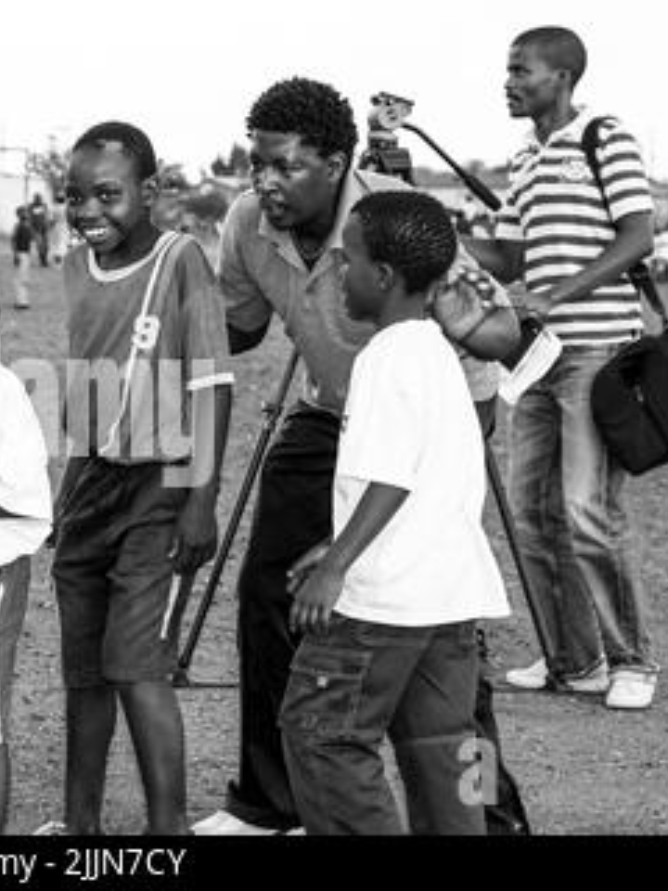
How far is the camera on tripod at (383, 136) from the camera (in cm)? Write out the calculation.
Endpoints: (398, 95), (385, 175)
Physical size ≈ 24.8 cm
Size in pixels = √((398 − 385)² + (175 − 95)²) = 81 px
Focal length ≈ 1960 px
Distance from the camera = focal length × physical size ÷ size in pixels = 1960 × 24.8 ÷ 81 = 600.1 cm
